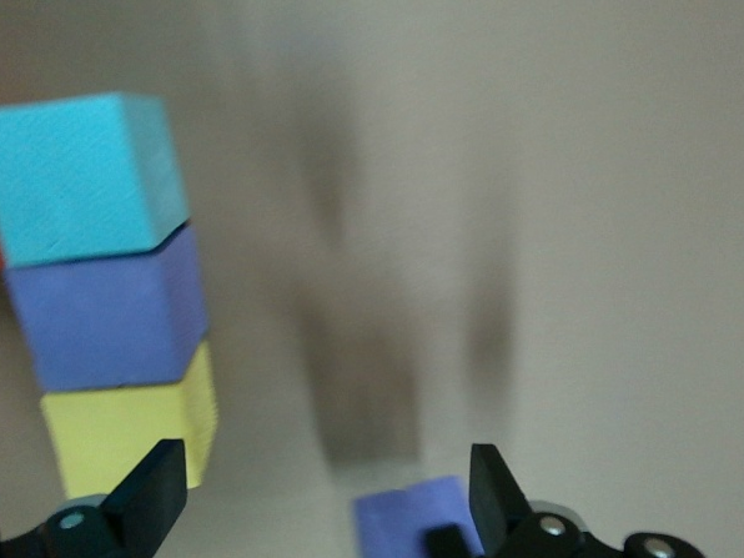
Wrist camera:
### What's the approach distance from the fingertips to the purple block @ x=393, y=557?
approx. 7.5 centimetres

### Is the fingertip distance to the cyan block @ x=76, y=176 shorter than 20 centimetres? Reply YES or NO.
YES

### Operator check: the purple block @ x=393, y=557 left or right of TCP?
right

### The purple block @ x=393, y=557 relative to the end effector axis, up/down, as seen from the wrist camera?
down by 8.4 centimetres

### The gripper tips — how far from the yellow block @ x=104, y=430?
approx. 12.5 centimetres

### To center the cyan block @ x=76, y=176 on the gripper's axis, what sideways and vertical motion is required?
left by 9.7 centimetres, then up by 10.1 centimetres

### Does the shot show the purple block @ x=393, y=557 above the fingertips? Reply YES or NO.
NO

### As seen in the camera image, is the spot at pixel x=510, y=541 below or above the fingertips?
below

